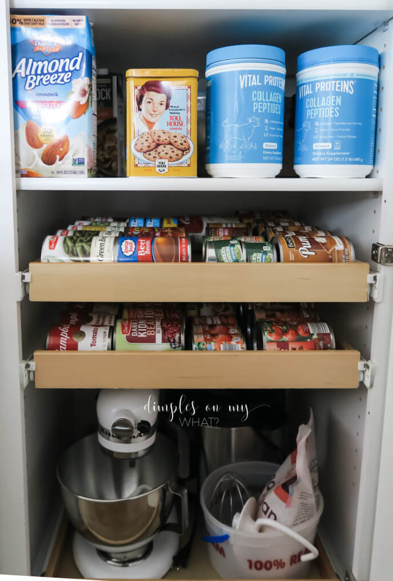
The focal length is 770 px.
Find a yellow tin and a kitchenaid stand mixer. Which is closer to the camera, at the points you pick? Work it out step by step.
Yellow tin: at (161, 122), depth ≈ 119.8 cm
Kitchenaid stand mixer: at (124, 492), depth ≈ 144.0 cm
Comparison: 119.8 < 144.0
Closer to the camera: yellow tin
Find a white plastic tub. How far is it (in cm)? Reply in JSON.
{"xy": [335, 112], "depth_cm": 118.6}
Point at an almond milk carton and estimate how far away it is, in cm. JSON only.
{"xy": [54, 96], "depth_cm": 119.2}
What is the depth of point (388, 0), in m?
1.16
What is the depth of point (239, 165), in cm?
120.1
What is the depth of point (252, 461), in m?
1.48
